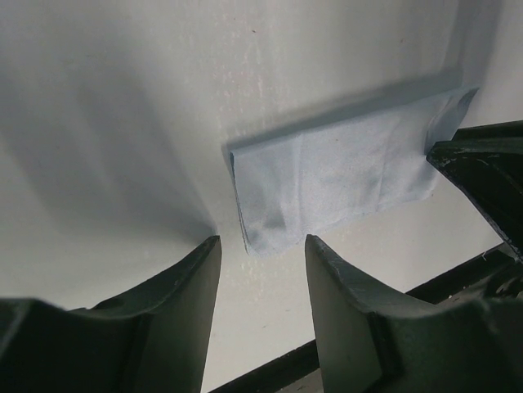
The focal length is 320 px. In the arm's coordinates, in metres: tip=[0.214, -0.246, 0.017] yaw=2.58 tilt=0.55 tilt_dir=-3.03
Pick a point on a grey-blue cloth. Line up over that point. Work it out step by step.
Grey-blue cloth: pixel (309, 180)
Going straight down, the gripper lands at: (252, 226)
Gap right in the picture ≈ 0.031 m
Gap up in the picture ≈ 0.018 m
Picture right, in the arm's axes = (cos(yaw), sin(yaw)) = (cos(2.58), sin(2.58)) = (-0.846, 0.533)
Picture up, in the arm's axes = (-sin(yaw), cos(yaw)) = (-0.533, -0.846)
Move = gap right * picture right + gap up * picture up = 0.031 * (-0.846, 0.533) + 0.018 * (-0.533, -0.846) = (-0.036, 0.001) m
Target = tip + move = (0.214, -0.246) + (-0.036, 0.001) = (0.178, -0.245) m
Length of the move = sqrt((-0.036)^2 + 0.001^2) = 0.036 m
Already lined up (within 0.02 m)? 0.036 >= 0.02, so no
